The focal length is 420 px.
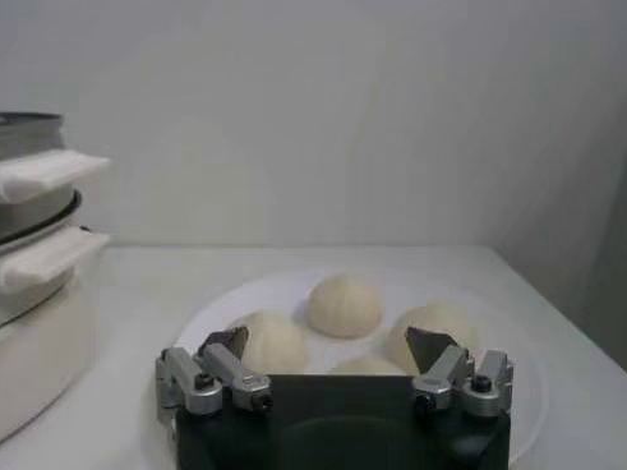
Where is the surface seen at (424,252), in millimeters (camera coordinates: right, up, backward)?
(175, -27, -660)

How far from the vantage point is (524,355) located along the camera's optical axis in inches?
15.08

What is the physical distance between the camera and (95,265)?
58.3 centimetres

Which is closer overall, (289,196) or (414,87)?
(414,87)

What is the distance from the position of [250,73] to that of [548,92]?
0.413 meters

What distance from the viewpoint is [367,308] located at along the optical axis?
16.67 inches

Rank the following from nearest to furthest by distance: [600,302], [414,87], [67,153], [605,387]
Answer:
1. [67,153]
2. [605,387]
3. [414,87]
4. [600,302]

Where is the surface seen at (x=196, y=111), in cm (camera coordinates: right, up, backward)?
(-16.6, 17.4, -58.9)

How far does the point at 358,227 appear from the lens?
0.651 meters

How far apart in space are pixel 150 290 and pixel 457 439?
464 mm

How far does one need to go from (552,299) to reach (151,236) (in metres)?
0.670

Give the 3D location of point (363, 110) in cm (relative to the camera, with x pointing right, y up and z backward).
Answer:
(6.9, 17.4, -58.6)

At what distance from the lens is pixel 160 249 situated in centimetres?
64.5

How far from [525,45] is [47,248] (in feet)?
1.976

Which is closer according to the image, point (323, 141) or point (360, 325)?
point (360, 325)

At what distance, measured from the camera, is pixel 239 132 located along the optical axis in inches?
23.48

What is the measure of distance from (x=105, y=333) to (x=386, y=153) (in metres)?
0.430

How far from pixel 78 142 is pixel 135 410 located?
1.414 feet

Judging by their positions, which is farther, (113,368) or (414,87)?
(414,87)

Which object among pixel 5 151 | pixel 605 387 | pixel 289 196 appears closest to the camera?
pixel 5 151

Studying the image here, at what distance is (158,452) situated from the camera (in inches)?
11.86

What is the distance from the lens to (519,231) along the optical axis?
2.160 feet

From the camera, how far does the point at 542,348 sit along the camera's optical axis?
0.435 m
